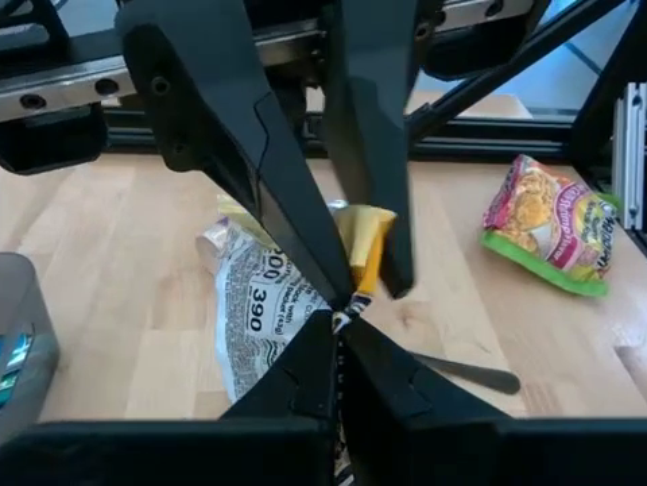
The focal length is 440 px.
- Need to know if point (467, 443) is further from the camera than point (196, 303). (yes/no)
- no
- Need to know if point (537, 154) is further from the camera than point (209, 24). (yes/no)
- yes
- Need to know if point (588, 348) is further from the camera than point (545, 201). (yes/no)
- no
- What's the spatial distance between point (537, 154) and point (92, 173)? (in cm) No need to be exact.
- It's about 51 cm.
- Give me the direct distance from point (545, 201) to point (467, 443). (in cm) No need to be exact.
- Just about 43 cm.
